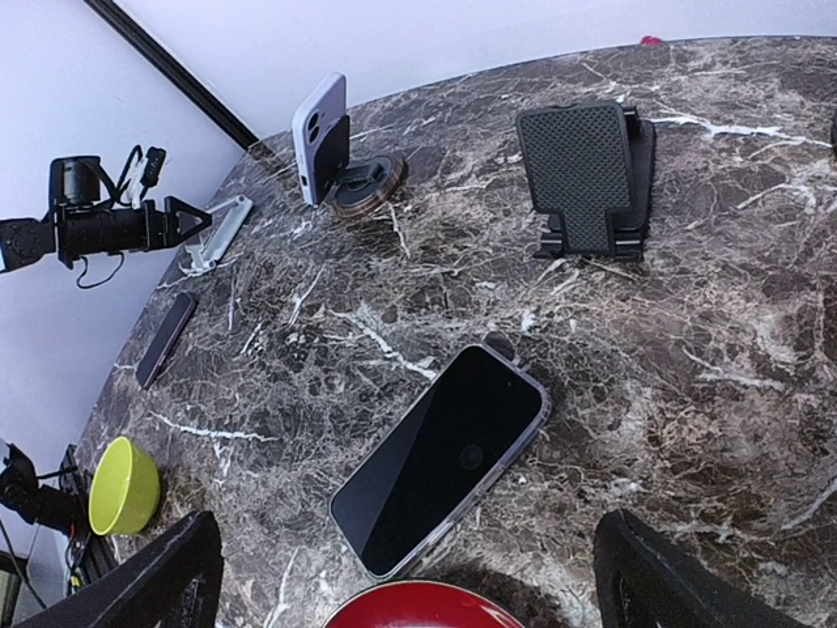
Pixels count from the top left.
Q1. side-to-side offset of the phone seen at column 484, row 408 from fingertips
a: 44 millimetres left
b: 44 millimetres right
A1. b

Q2. Lining up with the round stand seen at column 368, row 183 — what's the left/right and up/down move for the gripper?
a: 42 millimetres left, then 16 millimetres up
b: 42 millimetres right, then 16 millimetres up
A2. a

Q3. The phone seen at column 484, row 408 — how far ahead of the fingertips along the approach axis?
a: 141 millimetres
b: 270 millimetres
c: 74 millimetres
A3. a

